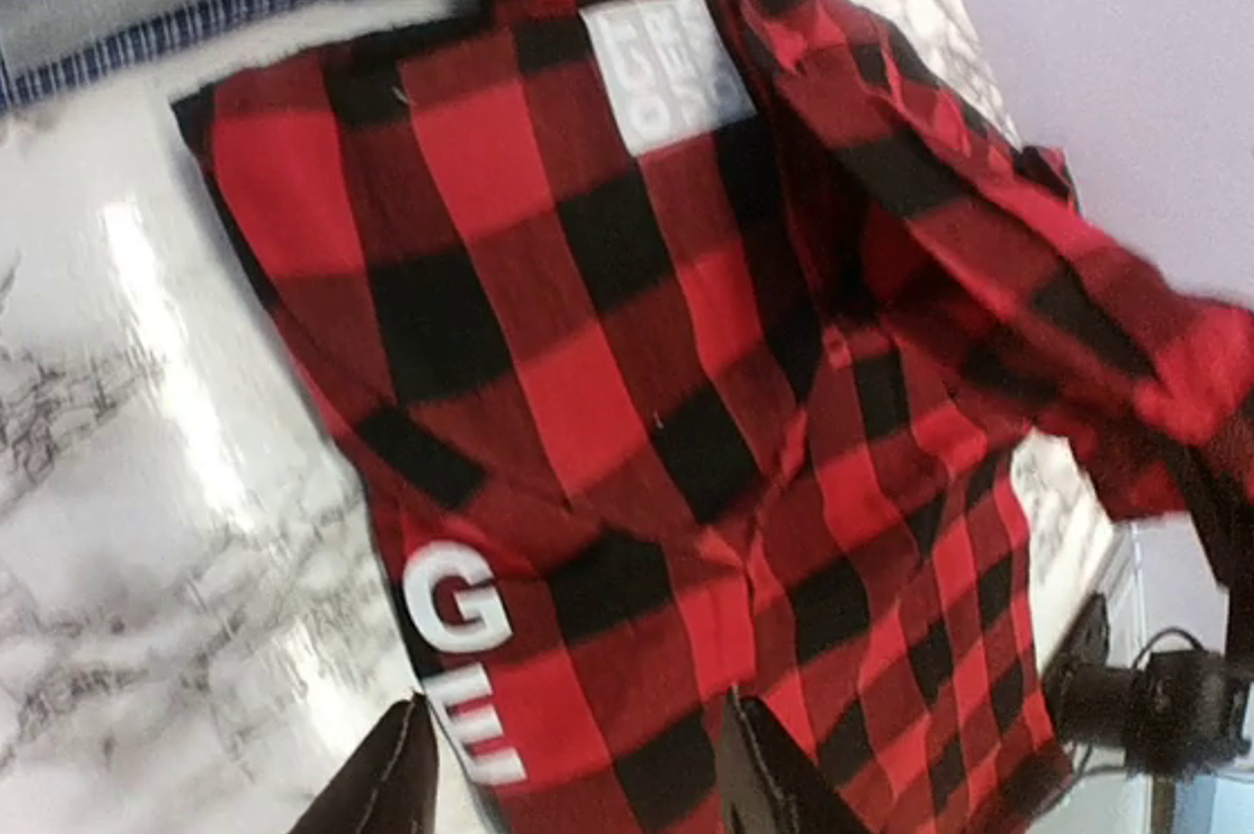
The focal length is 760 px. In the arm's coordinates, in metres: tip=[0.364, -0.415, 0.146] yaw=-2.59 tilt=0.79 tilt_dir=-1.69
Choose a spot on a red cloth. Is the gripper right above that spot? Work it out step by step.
Red cloth: at (714, 384)
Spot straight below the gripper: (334, 591)
Error right in the picture: about 0.121 m
Error up in the picture: about 0.064 m
Picture right, in the arm's axes = (cos(yaw), sin(yaw)) = (cos(-2.59), sin(-2.59)) = (-0.852, -0.524)
Picture up, in the arm's axes = (-sin(yaw), cos(yaw)) = (0.524, -0.852)
Move = error right * picture right + error up * picture up = 0.121 * (-0.852, -0.524) + 0.064 * (0.524, -0.852) = (-0.070, -0.118) m
Target = tip + move = (0.364, -0.415) + (-0.070, -0.118) = (0.294, -0.533) m
Distance to move = sqrt((-0.070)^2 + (-0.118)^2) = 0.137 m
Lined up (within 0.02 m)? 0.137 >= 0.02, so no
